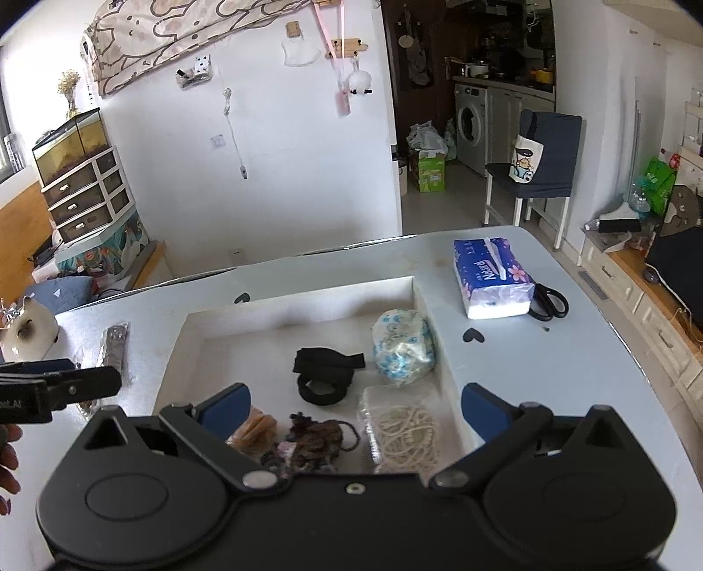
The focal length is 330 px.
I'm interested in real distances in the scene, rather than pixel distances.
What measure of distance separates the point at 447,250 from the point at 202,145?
1.104 metres

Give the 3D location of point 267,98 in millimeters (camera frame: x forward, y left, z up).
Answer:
(1019, 344, 779)

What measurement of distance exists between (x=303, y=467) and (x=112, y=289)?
3.993 feet

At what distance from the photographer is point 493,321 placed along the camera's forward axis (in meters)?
0.408

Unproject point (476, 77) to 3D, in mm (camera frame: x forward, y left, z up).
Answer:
(2227, -1032, 2006)

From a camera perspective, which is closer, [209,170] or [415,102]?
[209,170]

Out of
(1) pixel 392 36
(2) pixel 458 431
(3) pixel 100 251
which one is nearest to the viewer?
(2) pixel 458 431

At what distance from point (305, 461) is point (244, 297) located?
33.2 cm

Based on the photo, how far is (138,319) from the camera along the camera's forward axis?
518mm

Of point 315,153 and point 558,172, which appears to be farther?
point 558,172

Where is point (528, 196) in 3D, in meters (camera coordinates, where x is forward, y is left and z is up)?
(1.428, -0.855, 0.548)

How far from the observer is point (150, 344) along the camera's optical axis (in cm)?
46.0

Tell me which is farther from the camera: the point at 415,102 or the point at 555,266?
the point at 415,102

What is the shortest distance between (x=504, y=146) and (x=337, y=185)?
64.43 inches

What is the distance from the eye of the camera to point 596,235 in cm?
136.8

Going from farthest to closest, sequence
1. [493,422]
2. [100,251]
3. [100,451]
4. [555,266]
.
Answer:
[100,251] → [555,266] → [493,422] → [100,451]

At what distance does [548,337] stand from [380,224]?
3.831ft

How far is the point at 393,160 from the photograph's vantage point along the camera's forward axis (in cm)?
126.3

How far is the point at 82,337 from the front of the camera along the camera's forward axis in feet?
1.637

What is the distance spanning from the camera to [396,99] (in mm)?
2734

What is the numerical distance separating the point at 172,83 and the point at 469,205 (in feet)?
6.733

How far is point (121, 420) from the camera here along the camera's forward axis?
0.219 ft

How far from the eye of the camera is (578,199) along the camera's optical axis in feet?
4.750
